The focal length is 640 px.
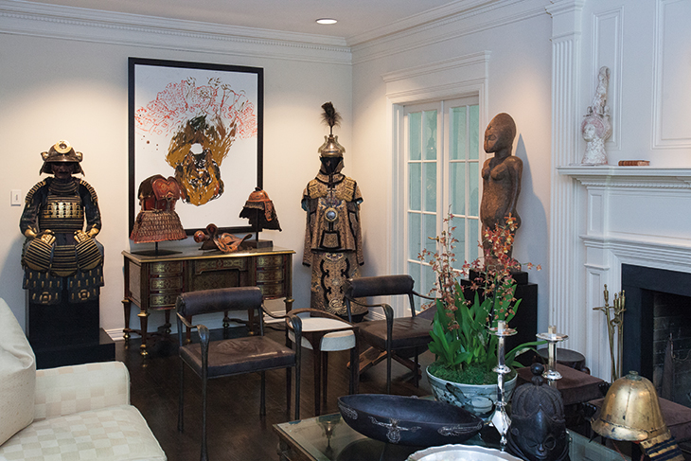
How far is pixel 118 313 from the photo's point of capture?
18.1 ft

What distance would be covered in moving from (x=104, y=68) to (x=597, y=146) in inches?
153

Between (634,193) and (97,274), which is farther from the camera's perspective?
(97,274)

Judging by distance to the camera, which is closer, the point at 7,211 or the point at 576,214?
the point at 576,214

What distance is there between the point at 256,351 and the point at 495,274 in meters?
1.40

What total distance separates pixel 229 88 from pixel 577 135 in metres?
3.21

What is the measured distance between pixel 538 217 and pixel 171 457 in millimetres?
2683

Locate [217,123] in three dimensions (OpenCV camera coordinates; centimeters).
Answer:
(-115, -96, 576)

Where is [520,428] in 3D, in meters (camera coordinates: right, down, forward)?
(0.56, 0.63, 2.06)

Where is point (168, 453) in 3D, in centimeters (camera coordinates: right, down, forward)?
(-89, 113, 326)

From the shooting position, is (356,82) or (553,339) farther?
(356,82)

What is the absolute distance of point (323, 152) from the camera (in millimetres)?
5645

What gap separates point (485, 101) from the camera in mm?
4699

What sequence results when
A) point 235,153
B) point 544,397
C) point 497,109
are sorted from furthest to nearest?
1. point 235,153
2. point 497,109
3. point 544,397

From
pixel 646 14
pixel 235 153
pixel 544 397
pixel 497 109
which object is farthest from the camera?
pixel 235 153

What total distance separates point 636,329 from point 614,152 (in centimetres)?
101

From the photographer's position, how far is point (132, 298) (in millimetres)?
5309

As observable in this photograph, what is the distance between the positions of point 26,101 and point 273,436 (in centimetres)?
338

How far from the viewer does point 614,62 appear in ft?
12.0

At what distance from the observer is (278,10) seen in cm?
513

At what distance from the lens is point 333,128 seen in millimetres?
6270

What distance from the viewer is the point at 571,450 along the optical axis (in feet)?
7.55

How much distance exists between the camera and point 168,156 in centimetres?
557
